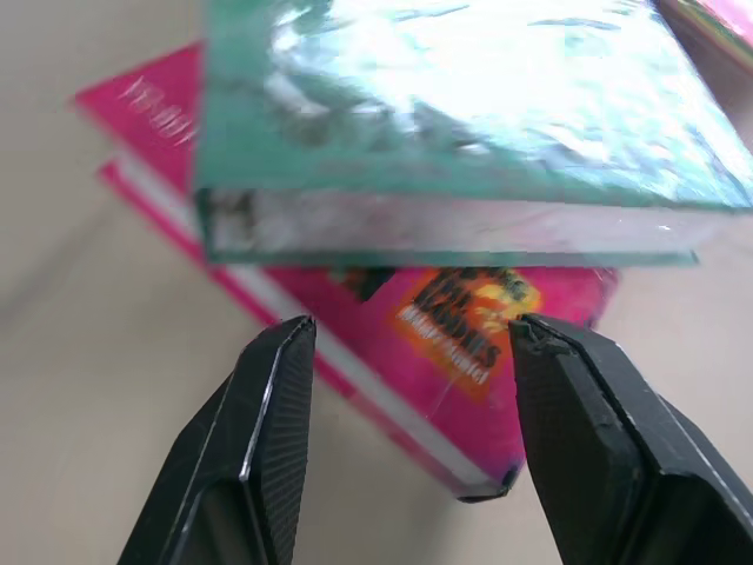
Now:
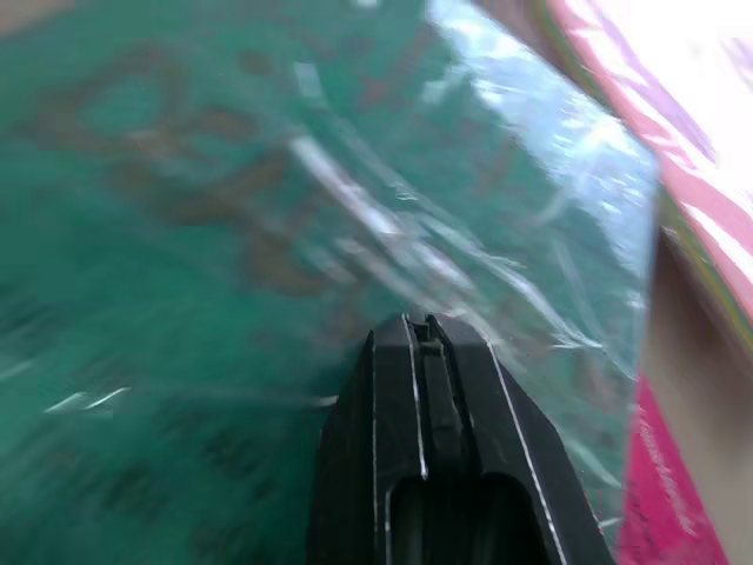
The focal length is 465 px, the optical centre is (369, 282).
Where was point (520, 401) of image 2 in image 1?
on the gripper
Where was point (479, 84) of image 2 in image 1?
out of view
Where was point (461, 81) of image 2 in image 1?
out of view
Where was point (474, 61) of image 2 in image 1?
out of view
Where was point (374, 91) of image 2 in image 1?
out of view
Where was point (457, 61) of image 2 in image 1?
out of view
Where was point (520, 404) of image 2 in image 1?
on the gripper
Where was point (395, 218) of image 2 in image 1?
out of view
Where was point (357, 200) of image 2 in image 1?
out of view
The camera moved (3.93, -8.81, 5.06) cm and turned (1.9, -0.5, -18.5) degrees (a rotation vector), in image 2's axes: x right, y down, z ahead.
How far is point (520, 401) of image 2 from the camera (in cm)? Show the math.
Match in image 1: it moves with the camera, so can't triangulate
Depth by eye ≈ 6.8 cm
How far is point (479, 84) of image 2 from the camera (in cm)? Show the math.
Match in image 1: out of view, so can't triangulate
Depth by eye ≈ 14.6 cm
